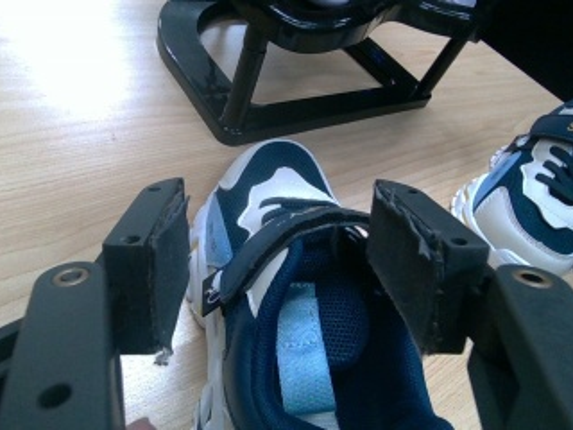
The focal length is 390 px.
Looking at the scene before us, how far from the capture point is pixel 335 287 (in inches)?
6.60

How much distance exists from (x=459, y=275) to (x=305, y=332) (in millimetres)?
84

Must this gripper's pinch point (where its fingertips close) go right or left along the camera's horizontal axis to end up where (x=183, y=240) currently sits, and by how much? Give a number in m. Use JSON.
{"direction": "left", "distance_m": 0.028}

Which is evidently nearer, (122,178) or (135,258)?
(135,258)

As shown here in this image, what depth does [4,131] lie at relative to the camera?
0.769ft

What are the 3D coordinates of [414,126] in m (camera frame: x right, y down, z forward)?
(0.131, -0.091, 0.411)

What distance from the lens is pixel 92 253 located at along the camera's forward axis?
208 millimetres

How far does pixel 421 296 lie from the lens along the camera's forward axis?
0.086m

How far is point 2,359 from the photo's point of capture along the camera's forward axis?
63 mm

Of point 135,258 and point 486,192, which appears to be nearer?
point 135,258

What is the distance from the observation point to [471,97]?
500mm

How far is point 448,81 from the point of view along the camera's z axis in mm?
508

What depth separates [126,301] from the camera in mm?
77

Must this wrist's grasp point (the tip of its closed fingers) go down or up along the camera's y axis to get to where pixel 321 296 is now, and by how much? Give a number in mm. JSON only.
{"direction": "down", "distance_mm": 28}

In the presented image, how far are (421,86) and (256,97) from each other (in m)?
0.193

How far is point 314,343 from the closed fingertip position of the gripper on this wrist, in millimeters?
56

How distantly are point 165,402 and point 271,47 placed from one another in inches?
14.12

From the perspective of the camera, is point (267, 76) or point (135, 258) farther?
point (267, 76)

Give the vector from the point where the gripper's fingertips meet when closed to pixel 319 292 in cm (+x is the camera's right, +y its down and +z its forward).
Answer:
(1.3, 2.7, 5.4)

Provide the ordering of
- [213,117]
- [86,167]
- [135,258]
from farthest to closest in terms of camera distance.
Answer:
[213,117]
[86,167]
[135,258]

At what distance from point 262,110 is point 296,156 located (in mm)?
97

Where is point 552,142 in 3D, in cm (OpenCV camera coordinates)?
(20.4, -5.6, 31.6)

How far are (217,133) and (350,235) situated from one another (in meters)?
0.170

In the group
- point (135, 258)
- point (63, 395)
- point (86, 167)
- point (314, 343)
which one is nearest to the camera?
point (63, 395)

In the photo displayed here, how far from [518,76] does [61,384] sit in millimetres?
705

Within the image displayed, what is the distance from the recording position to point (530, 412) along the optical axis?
2.21 inches

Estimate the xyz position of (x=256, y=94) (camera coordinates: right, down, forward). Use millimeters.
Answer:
(-27, -110, 351)
